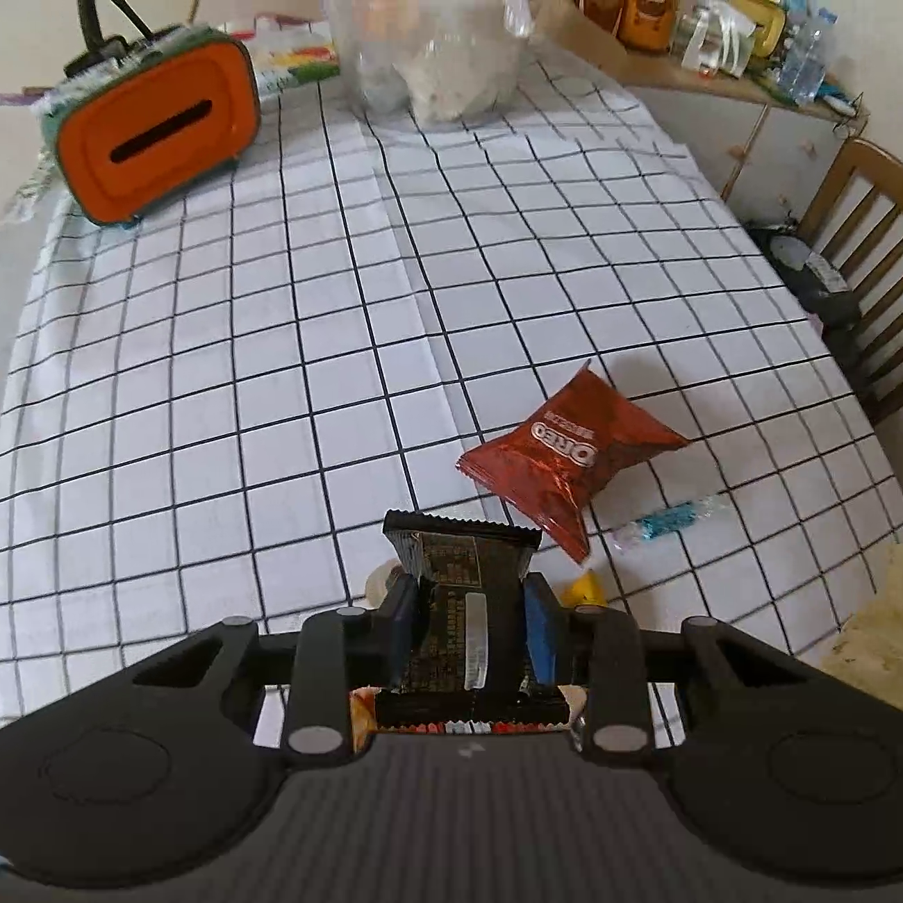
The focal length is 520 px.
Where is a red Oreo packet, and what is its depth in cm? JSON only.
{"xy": [587, 431], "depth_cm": 25.4}
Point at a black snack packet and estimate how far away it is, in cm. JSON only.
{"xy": [468, 669], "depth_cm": 12.9}
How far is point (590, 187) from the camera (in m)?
0.418
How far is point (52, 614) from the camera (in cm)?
23.3
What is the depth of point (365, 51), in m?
0.363
